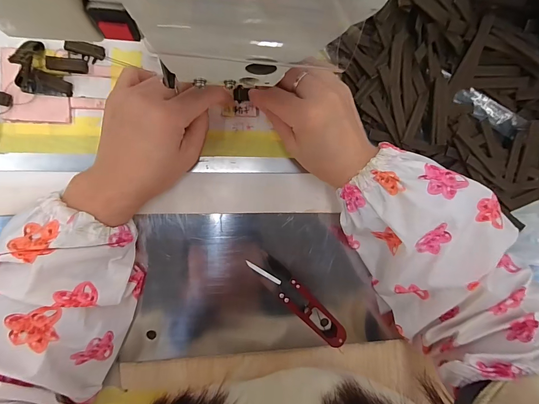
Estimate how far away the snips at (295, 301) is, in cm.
29.0
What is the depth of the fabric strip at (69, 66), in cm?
25.4
